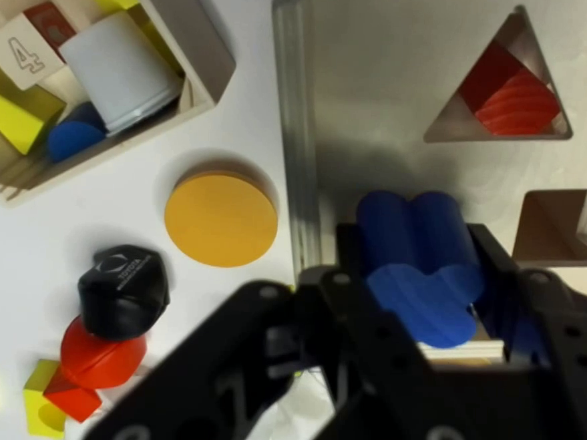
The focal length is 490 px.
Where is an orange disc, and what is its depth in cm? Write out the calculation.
Location: (221, 219)
Edges: (164, 219), (277, 219)
Size in pixels = 277 - 164 = 113 px
Real size ≈ 7.0 cm
Distance from the camera = focal length × real size / size in pixels = 490 × 7.0 / 113 = 30.4 cm
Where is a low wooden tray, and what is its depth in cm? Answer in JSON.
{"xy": [189, 40], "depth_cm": 22.3}
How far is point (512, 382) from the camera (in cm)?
9.2
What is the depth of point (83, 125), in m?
0.262
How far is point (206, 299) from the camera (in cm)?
36.8
